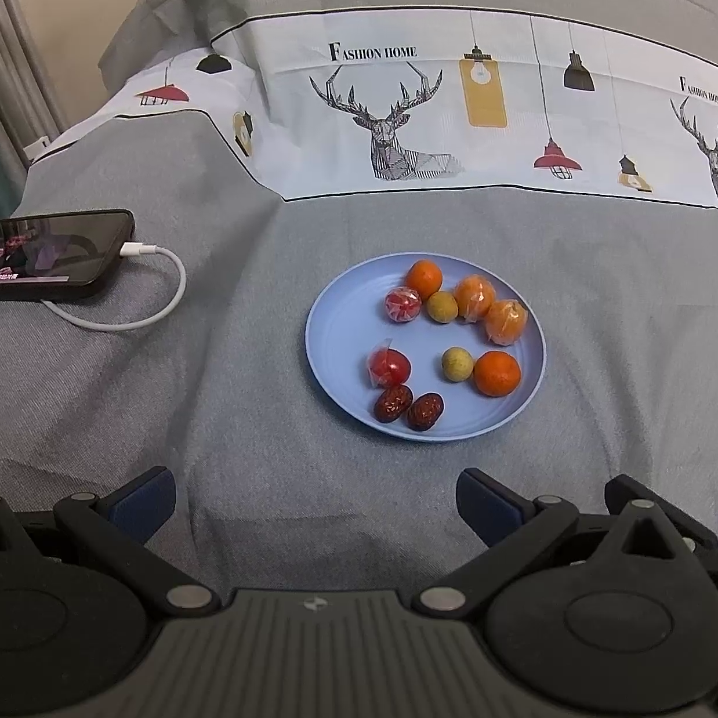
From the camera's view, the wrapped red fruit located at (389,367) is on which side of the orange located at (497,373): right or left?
left
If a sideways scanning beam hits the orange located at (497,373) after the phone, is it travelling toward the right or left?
right
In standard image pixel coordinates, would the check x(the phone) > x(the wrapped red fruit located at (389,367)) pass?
no
